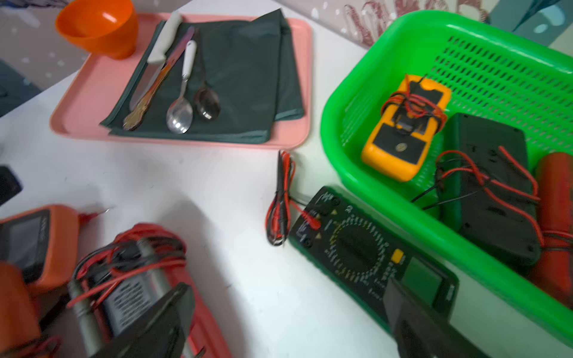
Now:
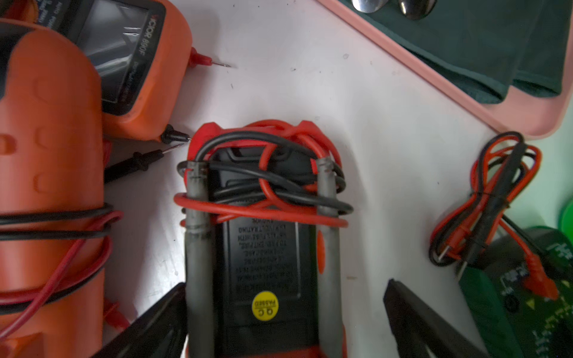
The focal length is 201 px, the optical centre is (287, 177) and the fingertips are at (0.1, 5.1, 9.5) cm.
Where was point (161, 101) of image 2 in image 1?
[63, 256]
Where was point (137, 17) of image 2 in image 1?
[35, 222]
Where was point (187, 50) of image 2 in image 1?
[75, 219]
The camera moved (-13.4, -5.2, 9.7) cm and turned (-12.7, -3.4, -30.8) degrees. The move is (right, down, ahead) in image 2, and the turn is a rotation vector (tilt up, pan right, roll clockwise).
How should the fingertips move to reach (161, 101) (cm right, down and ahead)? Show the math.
In image 1: (63, 256)
Lens distortion: small
With the camera's turn undone = (63, 256) rotated by (12.7, 3.4, 30.8) degrees = (90, 94)
Parallax in x = 90 - 161 = -71 px
Pixels from centre = 90 - 287 = -197 px
Depth = (focal length * move right - pixels from centre * move ahead) / parallax = (201 * (-13.4) - (-197) * 9.7) / (-71) = (-2693.4 - (-1910.9)) / (-71) = -782.5 / (-71) = 11.0 cm
Right of the camera ~ -6.9 cm
Down from the camera ~ -3.9 cm
Offset = (right, down, depth) - fingertips = (-6.9, -3.9, 11.0) - (0.1, 5.1, 9.5) = (-7.0, -9.0, 1.5) cm
Between the fingers? no
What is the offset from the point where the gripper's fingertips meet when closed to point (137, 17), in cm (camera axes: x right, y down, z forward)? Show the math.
In image 1: (35, 222)
Lens distortion: small
With the camera's turn undone = (35, 222) rotated by (12.7, 3.4, 30.8) degrees = (76, 49)
Parallax in x = 76 - 137 = -61 px
Pixels from centre = 76 - 287 = -211 px
Depth = (focal length * move right - pixels from centre * move ahead) / parallax = (201 * (-13.4) - (-211) * 9.7) / (-61) = (-2693.4 - (-2046.7)) / (-61) = -646.7 / (-61) = 10.6 cm
Right of the camera ~ -8.0 cm
Down from the camera ~ -7.9 cm
Offset = (right, down, depth) - fingertips = (-8.0, -7.9, 10.6) - (0.1, 5.1, 9.5) = (-8.1, -13.0, 1.1) cm
Between the fingers? no
